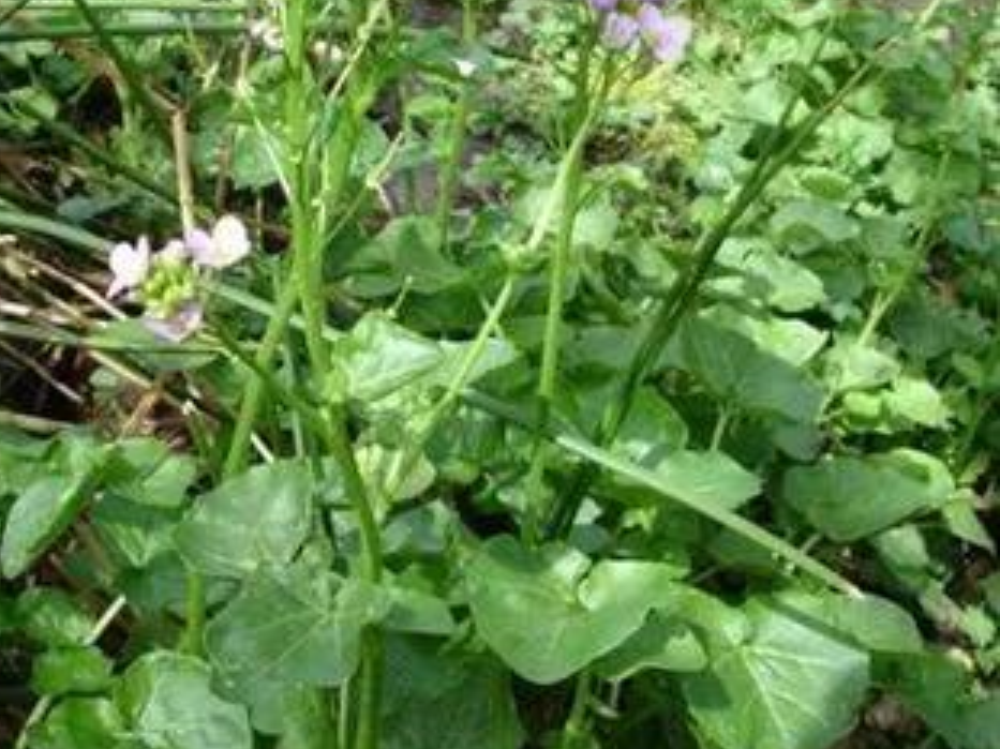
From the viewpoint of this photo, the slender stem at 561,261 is 70.1 centimetres away.
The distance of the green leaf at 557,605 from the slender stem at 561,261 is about 9.0 centimetres.
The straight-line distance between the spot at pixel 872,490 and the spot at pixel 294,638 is 23.4 centimetres.
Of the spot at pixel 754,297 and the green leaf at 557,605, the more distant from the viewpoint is the spot at pixel 754,297.
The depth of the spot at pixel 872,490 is 79.7 centimetres.
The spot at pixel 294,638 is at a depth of 63.5 centimetres.
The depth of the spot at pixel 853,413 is 90.8 centimetres.
